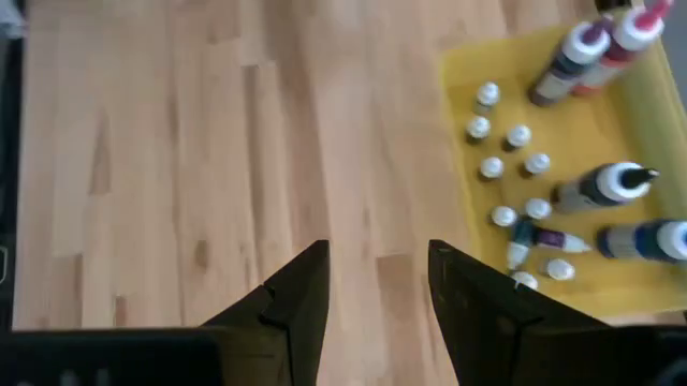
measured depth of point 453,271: 0.083 meters
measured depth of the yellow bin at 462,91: 0.377 meters
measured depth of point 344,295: 0.367 meters
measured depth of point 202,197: 0.414 meters
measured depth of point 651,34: 0.270 meters
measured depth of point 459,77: 0.372 meters
